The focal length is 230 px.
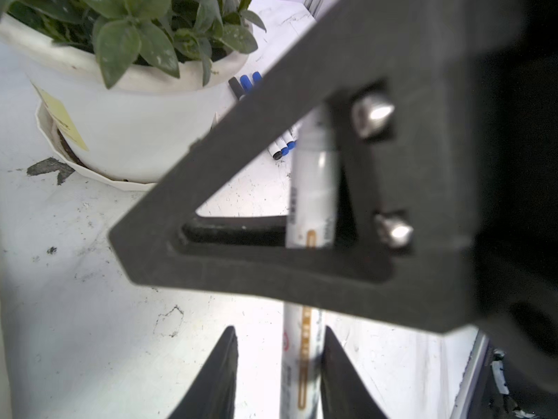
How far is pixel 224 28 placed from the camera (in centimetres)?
12.7

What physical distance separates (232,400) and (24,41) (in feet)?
0.549

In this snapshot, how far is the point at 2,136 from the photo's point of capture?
0.210 metres

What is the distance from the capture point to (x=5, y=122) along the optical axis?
215mm

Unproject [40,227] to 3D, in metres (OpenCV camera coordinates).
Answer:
(-0.196, 0.014, 0.195)

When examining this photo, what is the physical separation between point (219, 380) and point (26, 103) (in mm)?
315

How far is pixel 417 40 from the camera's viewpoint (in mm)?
34

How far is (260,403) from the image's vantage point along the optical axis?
0.206 m

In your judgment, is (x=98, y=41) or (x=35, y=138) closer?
(x=98, y=41)

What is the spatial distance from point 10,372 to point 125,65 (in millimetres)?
204

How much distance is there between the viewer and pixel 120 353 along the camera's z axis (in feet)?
0.601

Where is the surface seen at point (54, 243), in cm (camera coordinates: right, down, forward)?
(-18.4, 2.6, 19.4)

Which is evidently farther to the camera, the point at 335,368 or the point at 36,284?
the point at 36,284

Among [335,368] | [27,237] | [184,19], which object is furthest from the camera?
[27,237]

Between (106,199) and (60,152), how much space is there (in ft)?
0.180

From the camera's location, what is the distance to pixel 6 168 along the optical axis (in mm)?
202

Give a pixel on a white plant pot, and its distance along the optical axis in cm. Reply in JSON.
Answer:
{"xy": [125, 138], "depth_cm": 17.4}

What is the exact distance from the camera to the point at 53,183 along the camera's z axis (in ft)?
0.693

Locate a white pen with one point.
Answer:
(309,203)
